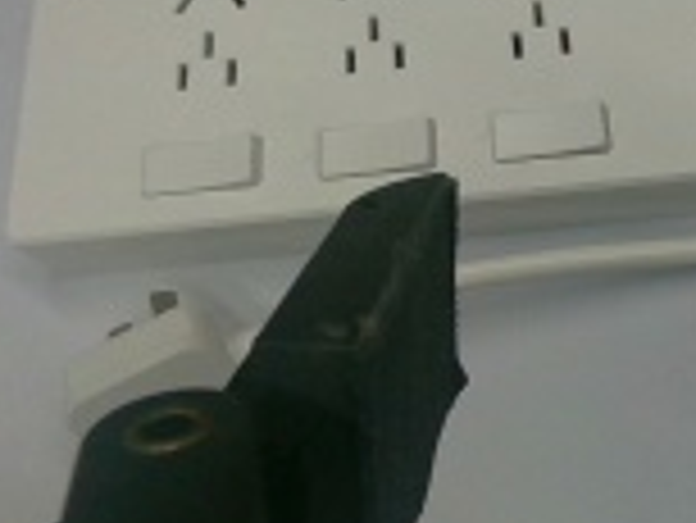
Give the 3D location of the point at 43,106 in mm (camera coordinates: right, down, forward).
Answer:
(-76, -41, 280)

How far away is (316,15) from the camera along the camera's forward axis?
10.72 inches

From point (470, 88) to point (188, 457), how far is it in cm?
19.7

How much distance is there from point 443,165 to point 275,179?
0.042m

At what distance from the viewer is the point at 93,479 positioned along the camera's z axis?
71 millimetres

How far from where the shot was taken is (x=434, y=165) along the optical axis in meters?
0.250

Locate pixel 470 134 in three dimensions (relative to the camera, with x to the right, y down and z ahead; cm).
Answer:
(3.1, -3.2, 25.1)

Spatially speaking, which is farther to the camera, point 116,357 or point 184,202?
point 184,202

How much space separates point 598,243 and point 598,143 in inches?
1.16

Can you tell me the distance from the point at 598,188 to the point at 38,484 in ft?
0.513

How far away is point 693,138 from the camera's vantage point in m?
0.237

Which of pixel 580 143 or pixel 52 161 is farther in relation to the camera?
pixel 52 161

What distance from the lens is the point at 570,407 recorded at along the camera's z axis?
0.246 m

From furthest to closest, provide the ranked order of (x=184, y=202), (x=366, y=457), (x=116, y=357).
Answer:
1. (x=184, y=202)
2. (x=116, y=357)
3. (x=366, y=457)

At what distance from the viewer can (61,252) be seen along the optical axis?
27.4cm

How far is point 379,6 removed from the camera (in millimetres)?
269

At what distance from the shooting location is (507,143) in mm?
247

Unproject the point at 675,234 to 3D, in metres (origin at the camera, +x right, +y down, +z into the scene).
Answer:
(0.086, -0.007, 0.252)

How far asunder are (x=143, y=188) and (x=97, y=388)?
0.053m

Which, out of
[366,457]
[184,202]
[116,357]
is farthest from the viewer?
[184,202]

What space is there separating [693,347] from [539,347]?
0.040 m

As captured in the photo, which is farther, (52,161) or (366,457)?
(52,161)

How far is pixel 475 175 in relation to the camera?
0.811ft
